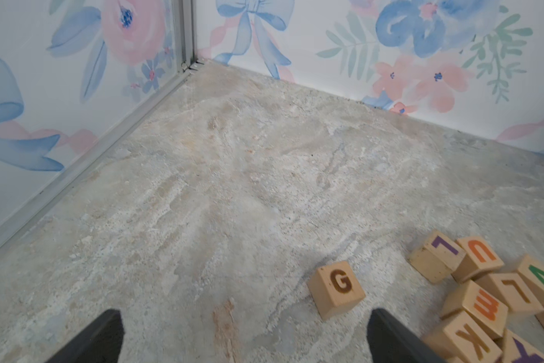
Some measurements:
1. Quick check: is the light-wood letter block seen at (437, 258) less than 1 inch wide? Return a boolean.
false
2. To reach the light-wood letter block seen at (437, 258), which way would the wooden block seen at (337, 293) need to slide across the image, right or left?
right
